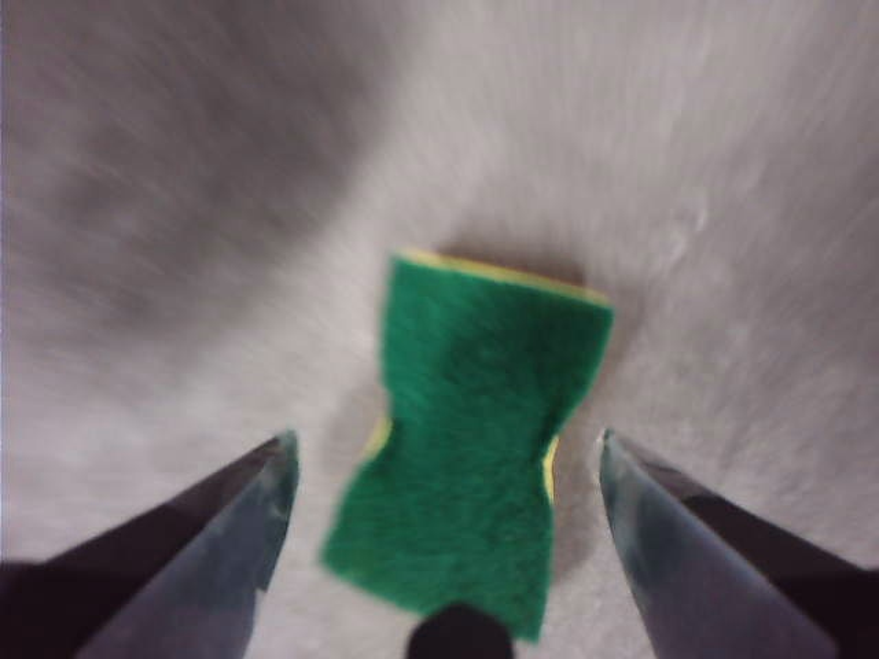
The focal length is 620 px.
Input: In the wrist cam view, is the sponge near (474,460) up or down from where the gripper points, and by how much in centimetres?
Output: down by 2.7 centimeters
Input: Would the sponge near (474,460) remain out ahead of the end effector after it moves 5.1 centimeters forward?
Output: no
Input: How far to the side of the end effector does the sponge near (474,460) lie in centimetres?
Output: right by 0.7 centimeters
